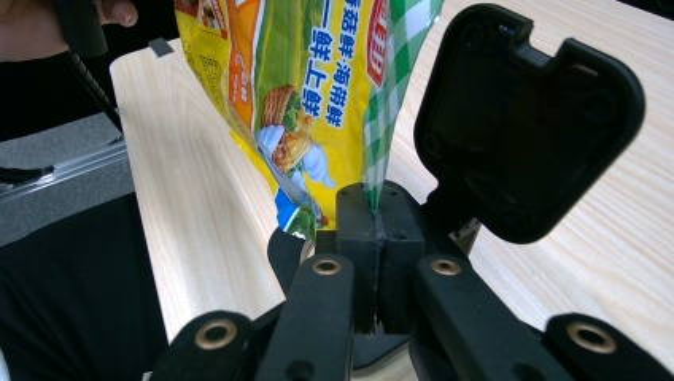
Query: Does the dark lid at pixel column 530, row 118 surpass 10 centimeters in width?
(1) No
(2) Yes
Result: 1
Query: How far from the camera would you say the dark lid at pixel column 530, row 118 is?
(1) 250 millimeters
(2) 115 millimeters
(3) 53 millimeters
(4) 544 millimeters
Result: 2
